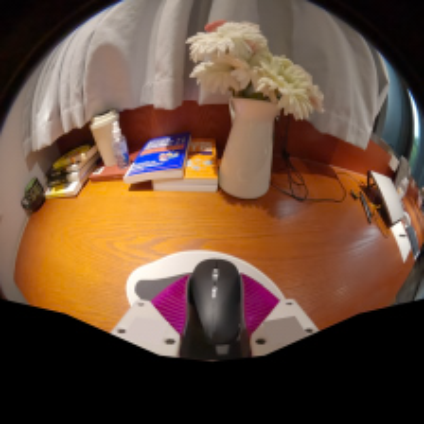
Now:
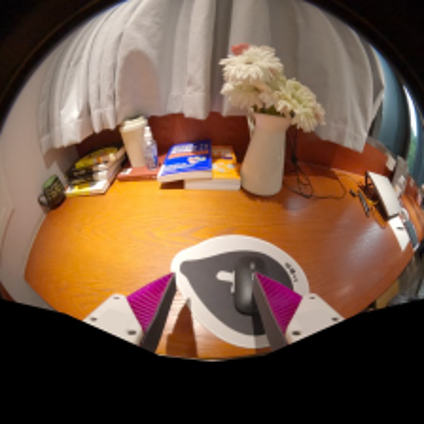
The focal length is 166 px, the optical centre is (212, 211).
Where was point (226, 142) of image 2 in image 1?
[207, 135]
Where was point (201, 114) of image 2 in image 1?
[169, 103]
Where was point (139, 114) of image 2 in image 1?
[109, 109]
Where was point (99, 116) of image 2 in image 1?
[68, 115]
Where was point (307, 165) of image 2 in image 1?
[302, 162]
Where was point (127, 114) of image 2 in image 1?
[97, 110]
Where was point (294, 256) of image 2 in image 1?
[277, 279]
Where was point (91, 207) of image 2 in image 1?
[64, 210]
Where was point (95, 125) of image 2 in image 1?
[64, 126]
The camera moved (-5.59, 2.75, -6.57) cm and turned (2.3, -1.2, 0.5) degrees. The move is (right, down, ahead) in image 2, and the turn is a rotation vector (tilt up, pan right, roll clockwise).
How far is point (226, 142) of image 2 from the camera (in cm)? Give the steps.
In image 1: (207, 135)
Lens distortion: too large to triangulate
Depth ≈ 56.8 cm
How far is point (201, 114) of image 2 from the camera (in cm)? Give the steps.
In image 1: (169, 103)
Lens distortion: too large to triangulate
Depth ≈ 34.5 cm
